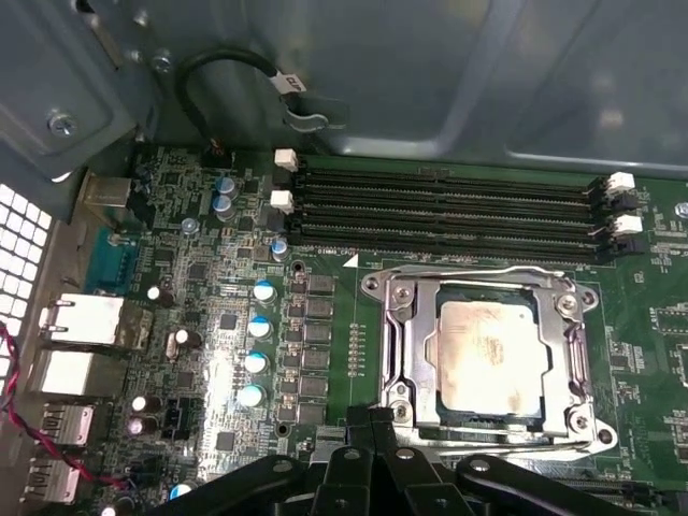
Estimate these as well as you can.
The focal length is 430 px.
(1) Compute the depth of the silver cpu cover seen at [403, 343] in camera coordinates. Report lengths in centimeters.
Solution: Close to 17.1 centimeters.
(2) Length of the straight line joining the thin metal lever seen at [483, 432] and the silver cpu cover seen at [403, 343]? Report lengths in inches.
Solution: Best guess: 1.8 inches.
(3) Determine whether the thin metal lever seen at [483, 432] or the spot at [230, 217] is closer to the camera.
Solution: The thin metal lever seen at [483, 432], it seems.
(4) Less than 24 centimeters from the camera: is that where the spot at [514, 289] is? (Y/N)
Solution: Y
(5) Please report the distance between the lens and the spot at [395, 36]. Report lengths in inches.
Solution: Estimated at 5.6 inches.
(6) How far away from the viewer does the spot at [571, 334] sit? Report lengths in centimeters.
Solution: 17.3 centimeters from the camera.
